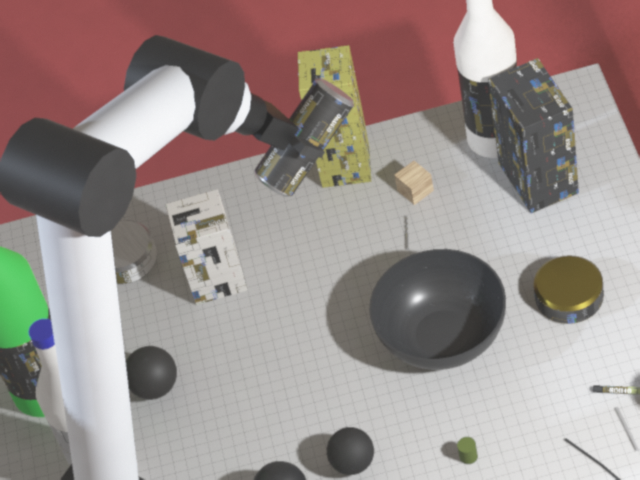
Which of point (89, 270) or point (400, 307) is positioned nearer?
point (89, 270)

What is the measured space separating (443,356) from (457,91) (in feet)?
3.84

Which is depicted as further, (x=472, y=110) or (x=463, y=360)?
(x=472, y=110)

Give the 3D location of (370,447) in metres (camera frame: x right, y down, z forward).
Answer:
(0.059, 0.243, 2.254)

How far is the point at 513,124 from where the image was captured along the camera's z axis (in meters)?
2.37

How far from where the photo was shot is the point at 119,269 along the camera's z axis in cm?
248.1

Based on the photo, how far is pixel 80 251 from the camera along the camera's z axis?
1.82 meters

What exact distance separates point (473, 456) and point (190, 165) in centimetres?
131.2

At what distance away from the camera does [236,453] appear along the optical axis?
232.4 cm

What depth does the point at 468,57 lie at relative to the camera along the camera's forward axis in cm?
240.0

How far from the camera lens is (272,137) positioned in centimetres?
212.1

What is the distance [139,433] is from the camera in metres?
2.36

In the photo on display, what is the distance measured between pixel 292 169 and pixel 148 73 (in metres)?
0.25

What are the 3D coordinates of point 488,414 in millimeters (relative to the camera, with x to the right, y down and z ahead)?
(201, 209, 2304)

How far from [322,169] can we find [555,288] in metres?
0.36

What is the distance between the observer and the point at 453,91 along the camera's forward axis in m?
3.45

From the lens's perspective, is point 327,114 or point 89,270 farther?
point 327,114
